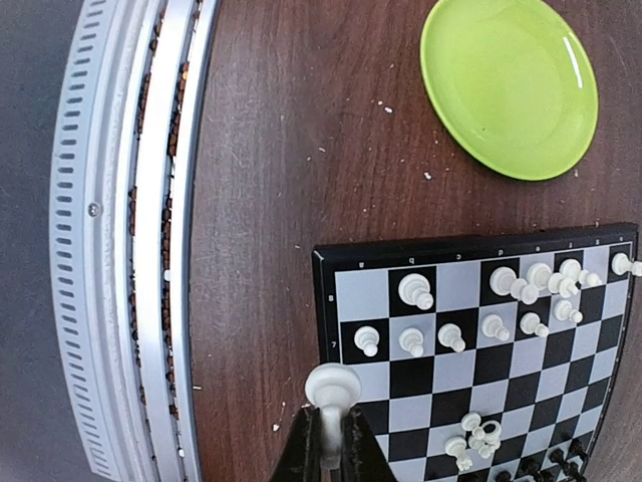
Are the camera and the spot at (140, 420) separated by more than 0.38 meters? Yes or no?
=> No.
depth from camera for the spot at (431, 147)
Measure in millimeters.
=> About 214 millimeters.
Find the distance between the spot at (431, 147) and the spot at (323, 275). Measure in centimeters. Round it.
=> About 11 centimeters.
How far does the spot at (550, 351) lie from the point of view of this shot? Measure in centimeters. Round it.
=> About 22 centimeters.
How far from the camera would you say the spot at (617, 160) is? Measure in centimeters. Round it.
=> About 22 centimeters.
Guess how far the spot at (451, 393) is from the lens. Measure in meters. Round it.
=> About 0.22 meters.
